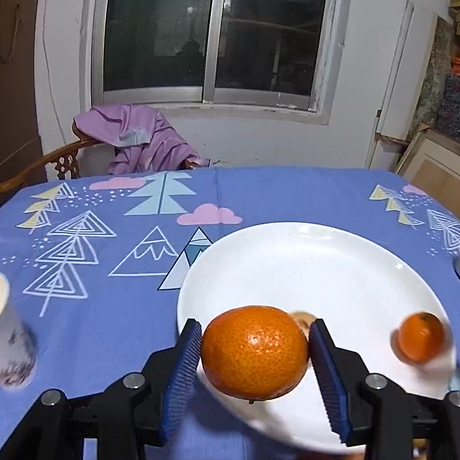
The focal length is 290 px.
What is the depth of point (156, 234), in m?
0.34
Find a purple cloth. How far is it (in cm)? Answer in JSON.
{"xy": [140, 132], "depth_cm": 84.5}
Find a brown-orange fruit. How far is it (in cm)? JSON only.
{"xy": [254, 349], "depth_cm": 10.1}
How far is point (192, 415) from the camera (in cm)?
18.2
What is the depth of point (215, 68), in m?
1.10
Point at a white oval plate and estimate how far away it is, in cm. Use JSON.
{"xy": [334, 275], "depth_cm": 31.1}
